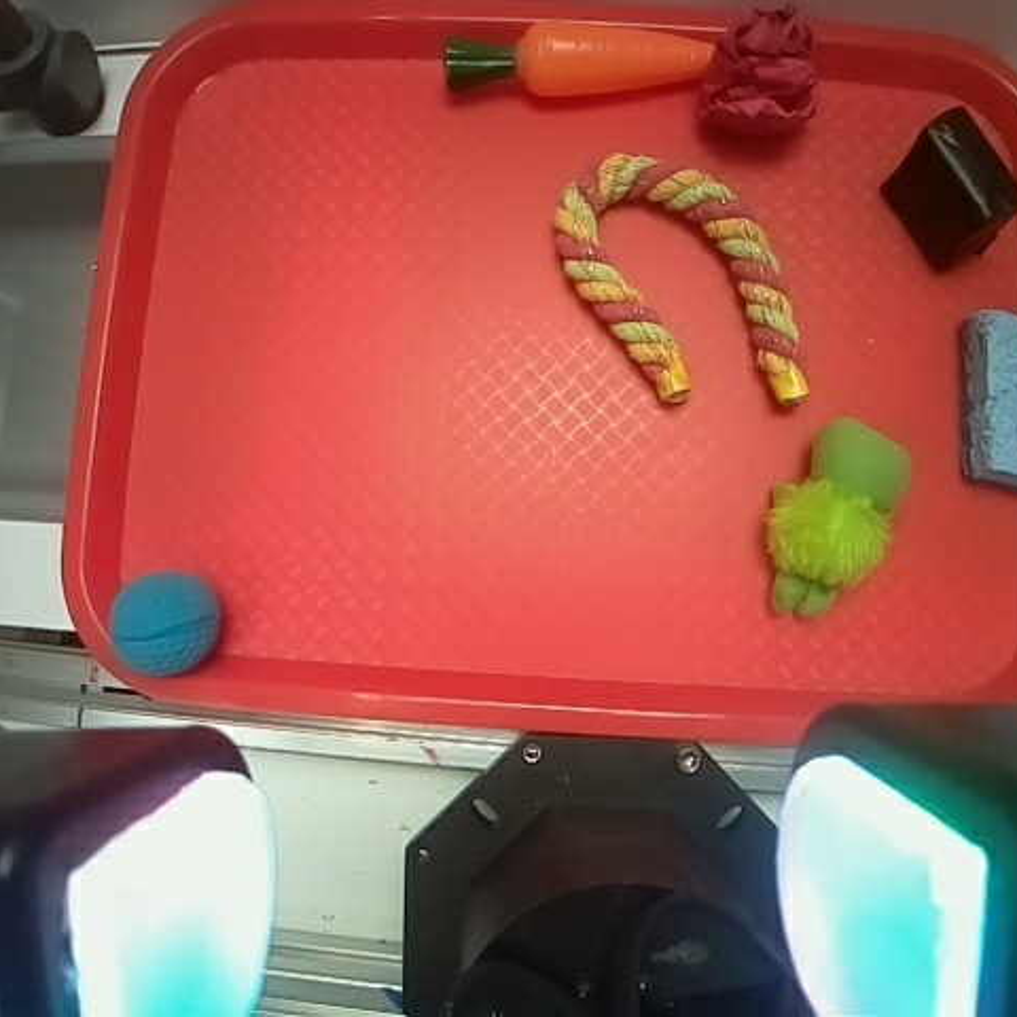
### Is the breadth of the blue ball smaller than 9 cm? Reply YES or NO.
YES

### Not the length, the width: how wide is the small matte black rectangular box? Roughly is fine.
About 4 cm

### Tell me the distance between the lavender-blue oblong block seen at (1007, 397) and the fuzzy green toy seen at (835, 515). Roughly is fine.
About 9 cm

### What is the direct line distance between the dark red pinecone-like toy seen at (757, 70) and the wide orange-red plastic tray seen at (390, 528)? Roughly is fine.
About 23 cm

